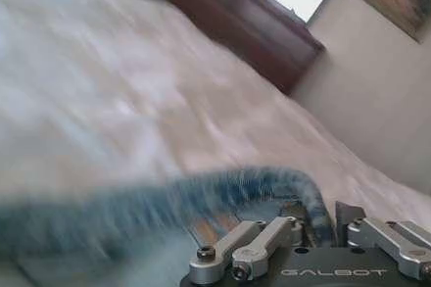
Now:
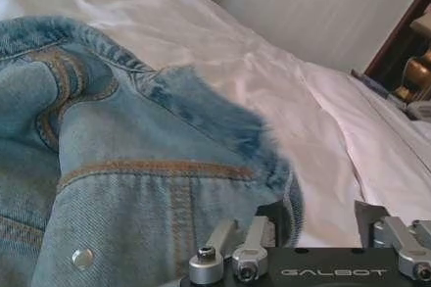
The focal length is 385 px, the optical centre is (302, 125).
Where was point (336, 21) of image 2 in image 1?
[414, 132]
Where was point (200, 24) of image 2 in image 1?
[305, 144]
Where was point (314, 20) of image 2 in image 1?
[392, 129]
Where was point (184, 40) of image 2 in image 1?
[297, 167]
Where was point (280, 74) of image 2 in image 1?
[382, 205]
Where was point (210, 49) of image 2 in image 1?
[318, 175]
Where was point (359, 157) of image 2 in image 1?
out of view
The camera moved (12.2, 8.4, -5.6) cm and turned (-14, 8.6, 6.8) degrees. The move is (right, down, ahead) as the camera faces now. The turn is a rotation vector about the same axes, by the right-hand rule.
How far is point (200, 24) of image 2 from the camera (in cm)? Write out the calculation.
In image 1: (305, 144)
Lens distortion: small
Corrected for the turn = (305, 144) rotated by (14, -8.6, -6.8) degrees = (243, 52)
Shift in x = 243 − 200 = 43 px
Pixels from centre = 243 − 302 = -59 px
Depth = (focal length × move right − pixels from centre × move ahead) / shift = (385 × 12.2 − (-59) × (-5.6)) / 43 = (4697 − 330.4) / 43 = 4366.6 / 43 = 101.5 cm
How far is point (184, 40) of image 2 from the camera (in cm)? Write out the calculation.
In image 1: (297, 167)
Lens distortion: small
Corrected for the turn = (297, 167) rotated by (14, -8.6, -6.8) degrees = (238, 76)
Shift in x = 238 − 184 = 54 px
Pixels from centre = 238 − 302 = -64 px
Depth = (focal length × move right − pixels from centre × move ahead) / shift = (385 × 12.2 − (-64) × (-5.6)) / 54 = (4697 − 358.4) / 54 = 4338.6 / 54 = 80.3 cm
